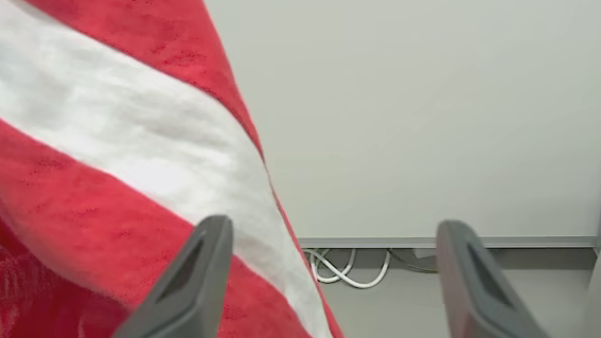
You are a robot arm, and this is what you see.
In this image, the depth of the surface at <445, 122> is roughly 70 cm.
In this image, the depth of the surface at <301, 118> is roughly 75 cm.
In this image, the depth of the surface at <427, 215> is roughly 78 cm.
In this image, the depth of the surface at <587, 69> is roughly 63 cm.
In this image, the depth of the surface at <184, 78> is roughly 13 cm.
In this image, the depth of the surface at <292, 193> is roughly 81 cm.
